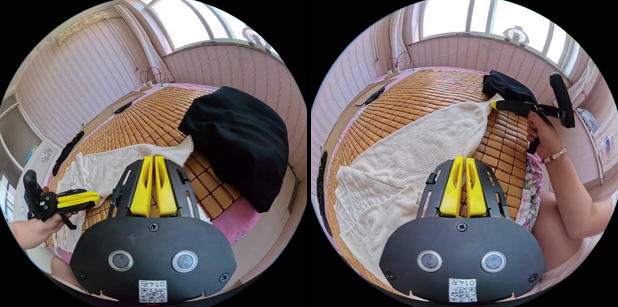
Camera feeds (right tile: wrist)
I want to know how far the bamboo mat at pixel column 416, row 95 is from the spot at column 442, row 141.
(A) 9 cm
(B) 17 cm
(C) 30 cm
(C)
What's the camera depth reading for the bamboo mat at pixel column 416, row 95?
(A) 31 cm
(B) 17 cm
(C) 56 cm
(A)
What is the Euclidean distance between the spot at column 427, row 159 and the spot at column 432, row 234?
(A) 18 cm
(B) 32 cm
(A)
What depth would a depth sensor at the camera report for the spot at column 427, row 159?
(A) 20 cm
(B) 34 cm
(A)
